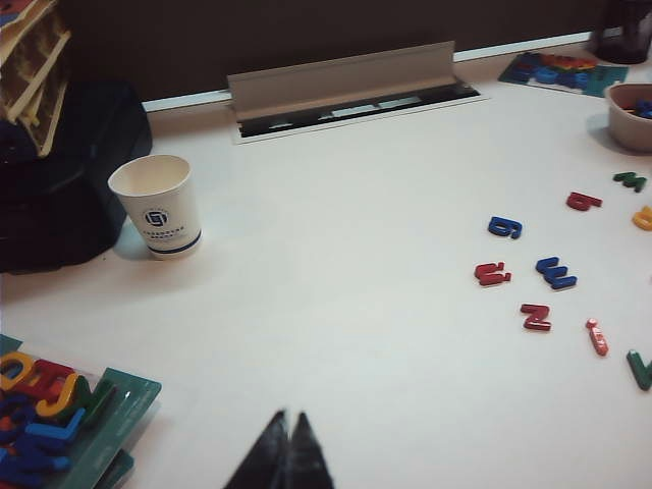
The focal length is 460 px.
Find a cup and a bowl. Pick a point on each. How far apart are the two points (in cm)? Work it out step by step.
Cup: pixel (155, 172), depth: about 45.6 cm
Bowl: pixel (630, 129), depth: about 55.4 cm
Offset in the image plane: about 53.3 cm
Depth offset = 55.4 - 45.6 = 9.8 cm
Straight-line distance = sqrt(offset in the image plane^2 + depth offset^2) = sqrt(53.3^2 + 9.8^2) = 54.2 cm
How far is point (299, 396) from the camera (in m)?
0.34
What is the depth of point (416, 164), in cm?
58.0
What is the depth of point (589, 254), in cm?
44.0
